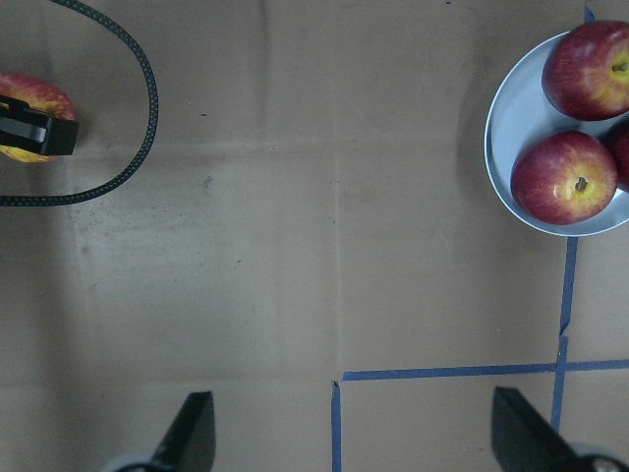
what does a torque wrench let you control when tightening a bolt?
how much twisting force is applied
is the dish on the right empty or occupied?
occupied
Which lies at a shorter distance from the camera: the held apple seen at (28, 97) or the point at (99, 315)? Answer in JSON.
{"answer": "held apple seen at (28, 97)"}
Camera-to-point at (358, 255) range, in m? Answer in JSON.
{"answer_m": 0.448}
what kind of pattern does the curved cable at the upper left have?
small light specks on black
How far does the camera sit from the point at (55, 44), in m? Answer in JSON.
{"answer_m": 0.403}
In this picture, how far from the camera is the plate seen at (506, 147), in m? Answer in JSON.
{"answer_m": 0.423}
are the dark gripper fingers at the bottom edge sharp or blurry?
they look blurry and out of focus.
